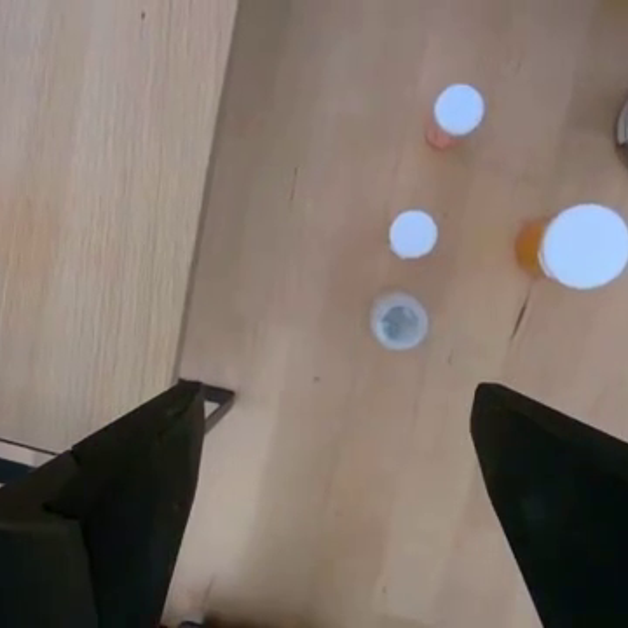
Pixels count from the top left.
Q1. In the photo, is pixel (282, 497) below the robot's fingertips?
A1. yes

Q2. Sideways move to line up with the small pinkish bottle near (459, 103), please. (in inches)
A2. right 3.4 inches

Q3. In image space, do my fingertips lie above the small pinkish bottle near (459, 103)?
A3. no

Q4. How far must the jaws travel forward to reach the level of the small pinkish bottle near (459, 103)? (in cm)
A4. 23.4 centimeters

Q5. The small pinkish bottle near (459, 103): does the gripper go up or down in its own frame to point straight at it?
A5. up

